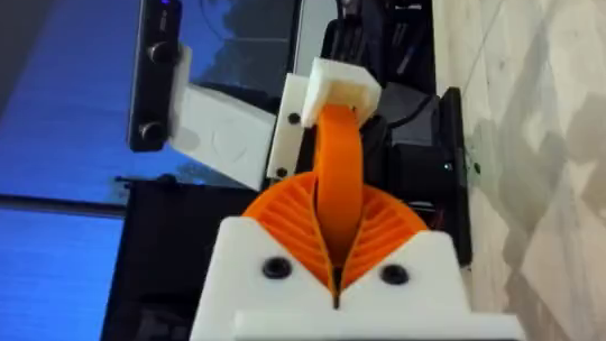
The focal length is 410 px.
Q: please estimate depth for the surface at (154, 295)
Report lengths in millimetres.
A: Its depth is about 1627 mm.
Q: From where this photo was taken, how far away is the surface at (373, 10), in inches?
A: About 38.3 in.
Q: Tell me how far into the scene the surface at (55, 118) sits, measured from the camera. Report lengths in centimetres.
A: That's 251.3 cm.
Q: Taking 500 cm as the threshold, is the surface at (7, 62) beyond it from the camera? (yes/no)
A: no
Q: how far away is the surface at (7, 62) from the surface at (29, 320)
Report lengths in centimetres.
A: Approximately 154.2 cm.
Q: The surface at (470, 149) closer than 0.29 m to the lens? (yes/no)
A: no
